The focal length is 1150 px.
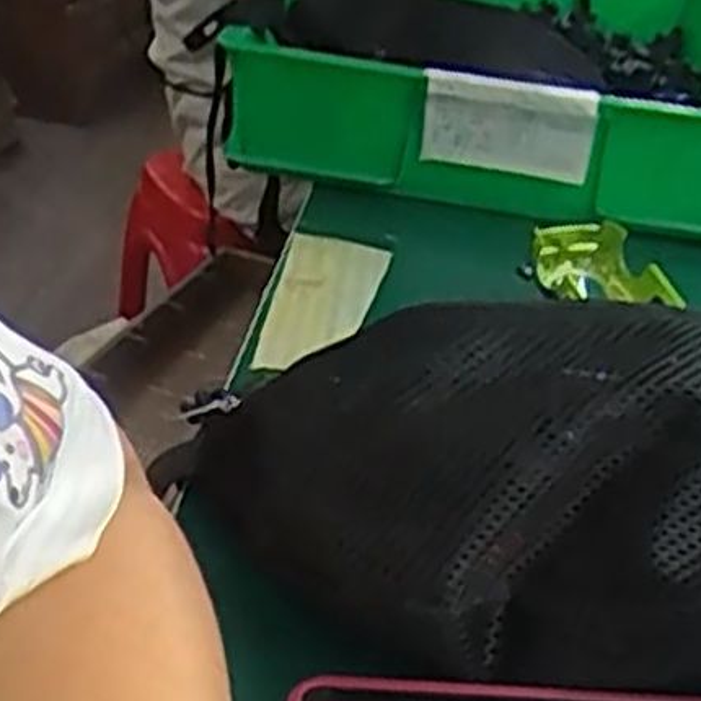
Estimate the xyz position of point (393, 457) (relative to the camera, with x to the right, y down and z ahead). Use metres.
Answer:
(0.014, 0.034, 0.370)

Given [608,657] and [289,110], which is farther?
[289,110]

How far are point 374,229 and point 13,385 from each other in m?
0.437

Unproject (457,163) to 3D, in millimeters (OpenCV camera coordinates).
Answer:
(64, -111, 709)

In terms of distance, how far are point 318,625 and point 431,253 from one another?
35.8 centimetres

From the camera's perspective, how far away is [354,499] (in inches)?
14.34

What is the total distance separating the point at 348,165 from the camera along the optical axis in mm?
715

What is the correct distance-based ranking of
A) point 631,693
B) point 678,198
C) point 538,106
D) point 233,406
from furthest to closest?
point 678,198 → point 538,106 → point 233,406 → point 631,693

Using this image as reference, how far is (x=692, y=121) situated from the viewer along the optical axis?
2.198 feet

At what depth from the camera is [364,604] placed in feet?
1.126

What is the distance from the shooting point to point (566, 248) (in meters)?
0.590

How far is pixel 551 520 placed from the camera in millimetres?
356

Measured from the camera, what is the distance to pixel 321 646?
367 mm

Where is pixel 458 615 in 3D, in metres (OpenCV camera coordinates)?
(0.032, 0.079, 0.339)

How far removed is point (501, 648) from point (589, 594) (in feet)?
0.105

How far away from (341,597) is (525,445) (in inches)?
2.87

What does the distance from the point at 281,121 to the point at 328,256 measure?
10.8 centimetres

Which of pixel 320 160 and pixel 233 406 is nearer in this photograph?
pixel 233 406

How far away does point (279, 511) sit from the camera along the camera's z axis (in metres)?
0.370

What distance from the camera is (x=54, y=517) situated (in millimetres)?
278

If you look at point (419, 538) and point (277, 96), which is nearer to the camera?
point (419, 538)

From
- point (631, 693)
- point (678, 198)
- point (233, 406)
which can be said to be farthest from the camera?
point (678, 198)

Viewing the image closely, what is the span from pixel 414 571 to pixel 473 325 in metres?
0.090
